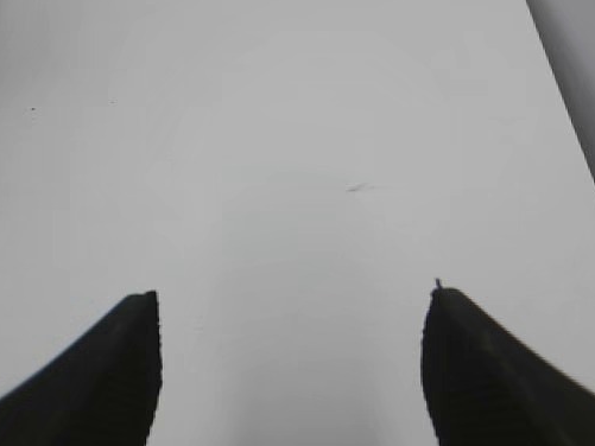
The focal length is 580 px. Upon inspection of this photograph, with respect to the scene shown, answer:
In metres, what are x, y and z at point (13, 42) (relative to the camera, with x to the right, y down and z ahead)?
(-0.212, -0.136, 0.440)

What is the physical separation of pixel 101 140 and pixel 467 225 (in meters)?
0.250

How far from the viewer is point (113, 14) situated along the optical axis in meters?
0.464

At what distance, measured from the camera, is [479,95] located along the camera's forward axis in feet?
1.459

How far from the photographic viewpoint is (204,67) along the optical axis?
0.440 metres

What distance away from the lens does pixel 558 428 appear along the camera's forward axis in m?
0.073

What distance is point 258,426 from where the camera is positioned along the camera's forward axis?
30.1 centimetres

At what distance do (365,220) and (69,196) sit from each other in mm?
188

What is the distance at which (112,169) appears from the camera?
1.257ft

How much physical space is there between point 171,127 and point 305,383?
0.659 ft

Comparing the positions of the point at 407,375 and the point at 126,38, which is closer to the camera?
the point at 407,375

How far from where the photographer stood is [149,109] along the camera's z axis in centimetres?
41.4

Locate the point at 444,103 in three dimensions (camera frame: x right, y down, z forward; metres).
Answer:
(0.111, -0.090, 0.437)

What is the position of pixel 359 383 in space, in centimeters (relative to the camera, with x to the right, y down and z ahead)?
(3.3, 8.7, 31.6)

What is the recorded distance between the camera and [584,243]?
37.8cm

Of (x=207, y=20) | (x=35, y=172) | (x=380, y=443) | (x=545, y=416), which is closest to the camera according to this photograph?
(x=545, y=416)

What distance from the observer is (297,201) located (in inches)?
14.92

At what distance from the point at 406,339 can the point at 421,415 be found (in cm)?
4.2

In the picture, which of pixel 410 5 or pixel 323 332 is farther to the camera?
pixel 410 5

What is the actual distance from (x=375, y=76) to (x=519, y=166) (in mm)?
126

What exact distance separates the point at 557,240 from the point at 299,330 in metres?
0.180

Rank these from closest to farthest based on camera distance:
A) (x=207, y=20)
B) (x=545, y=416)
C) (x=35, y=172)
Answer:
(x=545, y=416)
(x=35, y=172)
(x=207, y=20)
